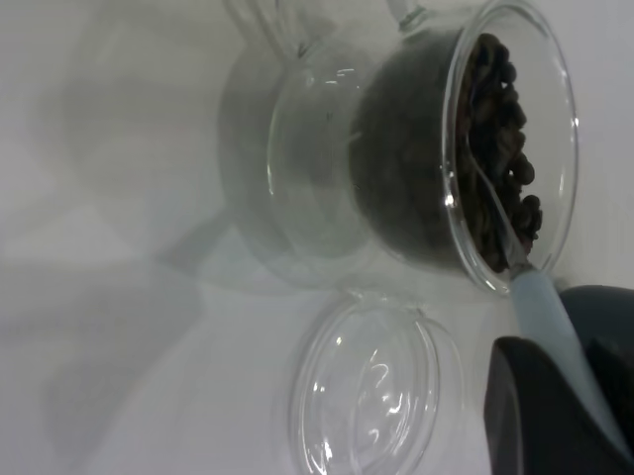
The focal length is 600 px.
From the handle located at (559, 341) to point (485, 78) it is 10.2 centimeters.
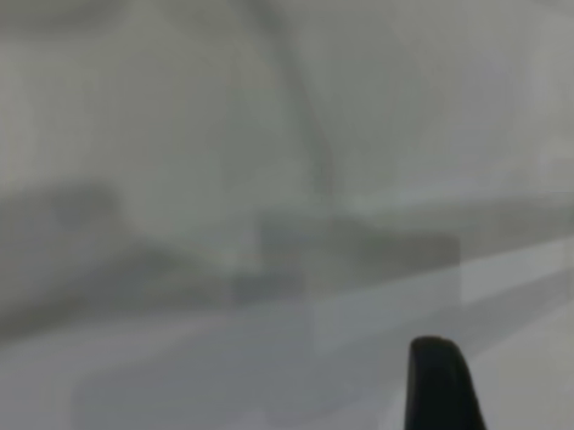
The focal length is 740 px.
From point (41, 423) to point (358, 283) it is 6.7 centimeters.
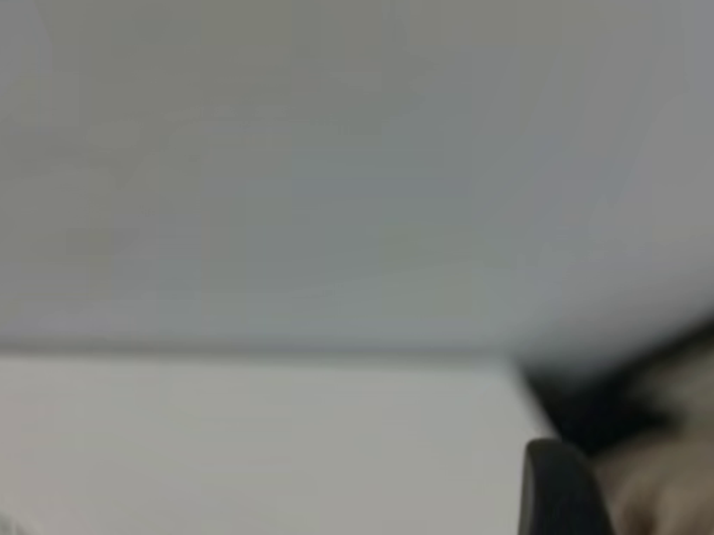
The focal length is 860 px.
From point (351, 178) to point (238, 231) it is 7.9 centimeters.
